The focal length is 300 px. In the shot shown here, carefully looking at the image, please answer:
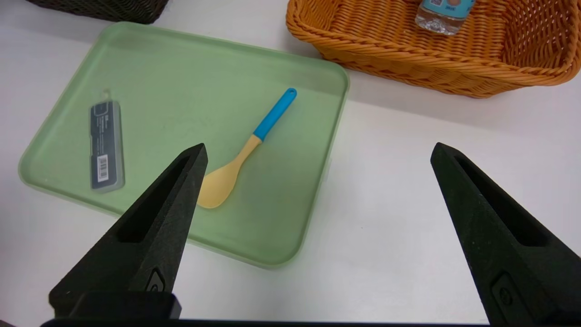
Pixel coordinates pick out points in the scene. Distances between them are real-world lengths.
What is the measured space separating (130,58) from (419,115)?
0.42m

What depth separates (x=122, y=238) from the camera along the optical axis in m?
0.07

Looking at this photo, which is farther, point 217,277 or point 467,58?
point 217,277

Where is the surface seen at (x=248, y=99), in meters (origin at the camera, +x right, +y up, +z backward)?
(-0.059, 0.087, -0.391)

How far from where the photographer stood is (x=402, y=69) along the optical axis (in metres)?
0.35

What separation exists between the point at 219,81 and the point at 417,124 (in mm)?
267

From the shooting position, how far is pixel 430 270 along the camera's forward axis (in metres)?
0.30

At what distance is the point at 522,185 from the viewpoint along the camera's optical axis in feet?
1.06

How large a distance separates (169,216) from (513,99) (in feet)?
1.40

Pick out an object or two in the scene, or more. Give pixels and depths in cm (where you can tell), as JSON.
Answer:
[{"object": "water bottle", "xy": [440, 18]}, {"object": "green tray", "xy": [181, 77], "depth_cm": 41.4}, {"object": "barcode", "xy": [103, 168], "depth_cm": 35.9}, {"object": "blue handle", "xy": [275, 116], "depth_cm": 36.1}]

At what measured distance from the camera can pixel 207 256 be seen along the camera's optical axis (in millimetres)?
328

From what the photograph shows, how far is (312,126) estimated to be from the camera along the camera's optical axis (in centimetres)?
36.9

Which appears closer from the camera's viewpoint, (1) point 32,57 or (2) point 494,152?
(2) point 494,152

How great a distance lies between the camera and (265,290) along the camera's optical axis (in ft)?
1.02

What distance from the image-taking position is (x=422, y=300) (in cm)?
29.4

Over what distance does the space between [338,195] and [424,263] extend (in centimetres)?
11.3

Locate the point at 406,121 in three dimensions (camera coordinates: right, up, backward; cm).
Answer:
(14.0, 5.4, -36.3)

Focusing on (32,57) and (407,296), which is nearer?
(407,296)
